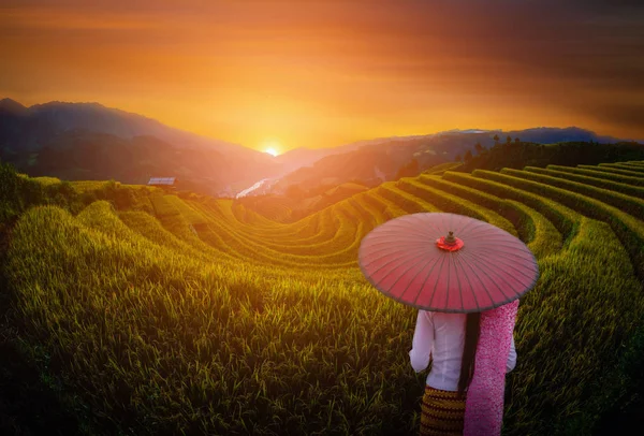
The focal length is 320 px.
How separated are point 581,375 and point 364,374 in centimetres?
279

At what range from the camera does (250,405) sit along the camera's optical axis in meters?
2.97

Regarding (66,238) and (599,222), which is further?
(599,222)

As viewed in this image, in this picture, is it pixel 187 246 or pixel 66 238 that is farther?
pixel 187 246

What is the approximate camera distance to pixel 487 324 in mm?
2004

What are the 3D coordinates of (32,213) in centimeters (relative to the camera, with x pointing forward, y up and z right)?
(770, 12, -704)

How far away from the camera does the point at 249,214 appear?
54688 mm

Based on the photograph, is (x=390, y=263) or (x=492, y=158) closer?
(x=390, y=263)

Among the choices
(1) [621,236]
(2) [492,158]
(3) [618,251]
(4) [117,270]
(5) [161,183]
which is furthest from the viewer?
(2) [492,158]

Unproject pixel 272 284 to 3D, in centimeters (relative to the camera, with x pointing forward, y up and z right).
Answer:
(493, -103, -78)

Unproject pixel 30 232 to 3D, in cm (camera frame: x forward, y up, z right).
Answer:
(642, -29, -591)

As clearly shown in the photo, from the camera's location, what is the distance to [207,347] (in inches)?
135

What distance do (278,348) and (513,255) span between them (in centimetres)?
253

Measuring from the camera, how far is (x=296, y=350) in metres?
3.42

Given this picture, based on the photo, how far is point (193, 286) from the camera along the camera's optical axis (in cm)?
460

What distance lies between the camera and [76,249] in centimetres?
553

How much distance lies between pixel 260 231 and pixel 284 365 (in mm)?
31242

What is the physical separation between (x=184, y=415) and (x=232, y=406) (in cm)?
42

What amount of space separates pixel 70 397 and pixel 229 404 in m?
1.68

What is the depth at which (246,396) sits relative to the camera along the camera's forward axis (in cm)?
295

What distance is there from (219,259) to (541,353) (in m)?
9.76

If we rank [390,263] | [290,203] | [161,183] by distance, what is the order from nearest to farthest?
[390,263], [161,183], [290,203]

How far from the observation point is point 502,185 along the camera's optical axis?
2173cm
